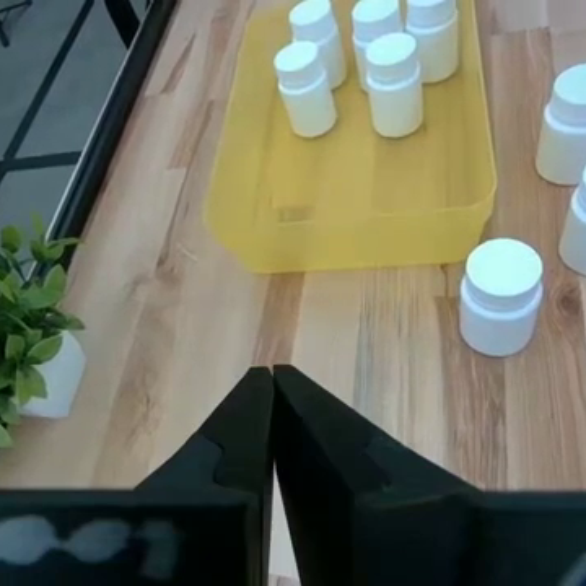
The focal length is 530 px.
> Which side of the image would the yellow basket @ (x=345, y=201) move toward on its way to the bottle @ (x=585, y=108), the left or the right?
right
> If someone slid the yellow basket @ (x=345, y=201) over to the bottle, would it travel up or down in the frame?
up
